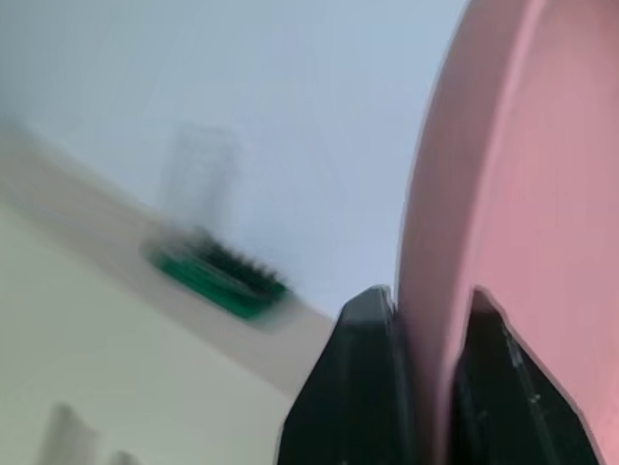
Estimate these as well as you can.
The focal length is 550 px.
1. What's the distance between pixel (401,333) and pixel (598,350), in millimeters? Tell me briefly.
Just about 138 millimeters.
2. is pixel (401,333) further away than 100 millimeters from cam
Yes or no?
no
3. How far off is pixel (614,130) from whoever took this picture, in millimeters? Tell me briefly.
167 millimeters.
